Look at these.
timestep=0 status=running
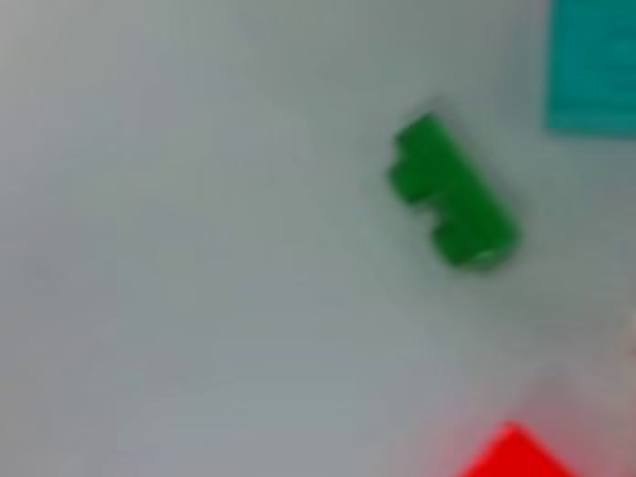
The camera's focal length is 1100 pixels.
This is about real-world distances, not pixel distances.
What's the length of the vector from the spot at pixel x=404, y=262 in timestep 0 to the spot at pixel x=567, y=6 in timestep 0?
approx. 6.2 centimetres

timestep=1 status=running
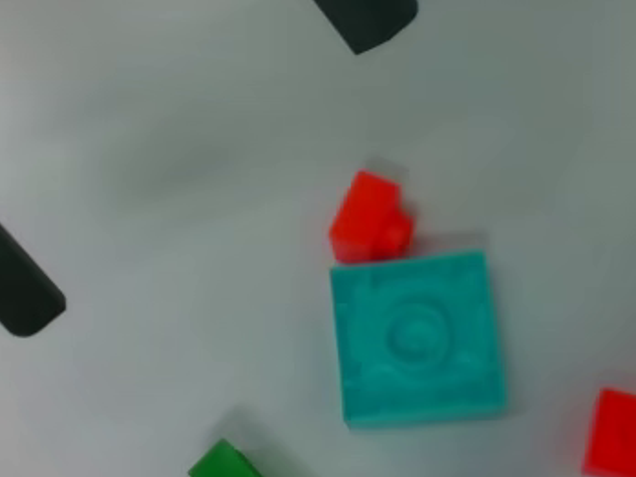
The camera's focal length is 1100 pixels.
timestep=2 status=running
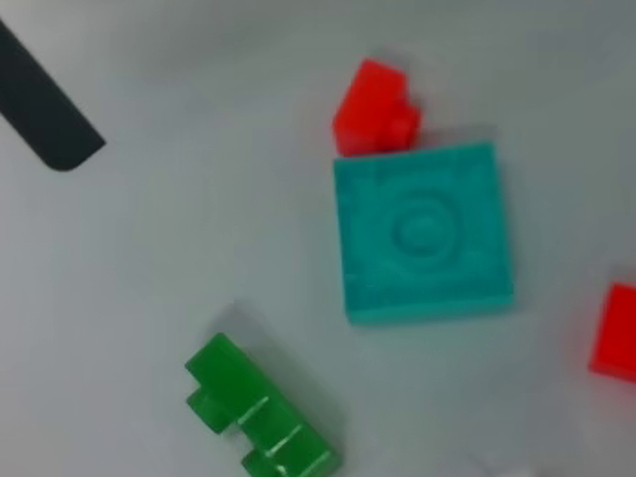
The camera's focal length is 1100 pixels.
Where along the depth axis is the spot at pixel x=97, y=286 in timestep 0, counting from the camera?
approx. 22.9 centimetres

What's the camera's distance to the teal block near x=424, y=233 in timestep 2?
approx. 21.1 centimetres

